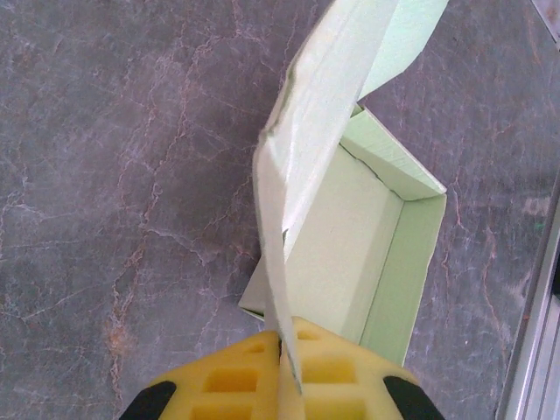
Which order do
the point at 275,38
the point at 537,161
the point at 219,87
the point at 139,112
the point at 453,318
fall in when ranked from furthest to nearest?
the point at 537,161
the point at 453,318
the point at 275,38
the point at 219,87
the point at 139,112

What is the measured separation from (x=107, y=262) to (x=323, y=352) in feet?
0.50

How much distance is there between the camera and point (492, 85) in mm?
385

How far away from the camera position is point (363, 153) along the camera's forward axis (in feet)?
0.84

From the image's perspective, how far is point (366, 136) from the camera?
0.777 feet

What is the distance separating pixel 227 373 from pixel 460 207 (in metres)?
0.34

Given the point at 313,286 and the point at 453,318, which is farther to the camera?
the point at 453,318

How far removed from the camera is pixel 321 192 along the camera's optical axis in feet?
0.81

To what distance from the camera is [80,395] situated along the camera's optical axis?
0.573ft

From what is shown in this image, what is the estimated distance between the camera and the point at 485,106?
37.5cm

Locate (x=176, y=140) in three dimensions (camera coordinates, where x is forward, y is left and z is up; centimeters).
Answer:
(20.8, 6.0, 4.3)

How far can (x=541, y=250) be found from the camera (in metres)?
0.41

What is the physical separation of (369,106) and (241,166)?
0.435 feet

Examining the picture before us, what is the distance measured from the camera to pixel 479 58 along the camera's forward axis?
377 mm

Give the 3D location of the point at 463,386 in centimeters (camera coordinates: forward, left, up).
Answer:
(32.1, -17.7, -16.5)

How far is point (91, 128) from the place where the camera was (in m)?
0.19

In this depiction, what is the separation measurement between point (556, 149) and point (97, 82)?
21.11 inches

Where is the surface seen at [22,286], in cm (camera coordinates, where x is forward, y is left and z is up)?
(16.7, 12.4, -3.7)

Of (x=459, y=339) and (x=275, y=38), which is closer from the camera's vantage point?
(x=275, y=38)

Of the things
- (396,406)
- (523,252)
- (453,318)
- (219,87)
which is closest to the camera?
(396,406)

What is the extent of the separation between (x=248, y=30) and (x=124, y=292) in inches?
7.45

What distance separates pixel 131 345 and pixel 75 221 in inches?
2.89

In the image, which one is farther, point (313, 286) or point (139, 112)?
point (313, 286)
